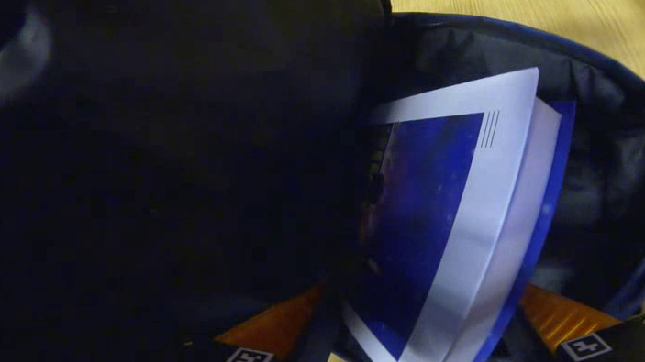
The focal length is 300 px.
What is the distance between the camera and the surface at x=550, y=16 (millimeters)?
roughly 177 mm
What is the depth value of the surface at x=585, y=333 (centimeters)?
roughly 5.6 cm
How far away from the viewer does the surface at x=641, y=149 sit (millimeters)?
roughly 103 mm
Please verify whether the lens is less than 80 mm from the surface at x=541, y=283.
no
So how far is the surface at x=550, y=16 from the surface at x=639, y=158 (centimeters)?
roughly 18.5 cm
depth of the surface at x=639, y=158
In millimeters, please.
roughly 105 mm
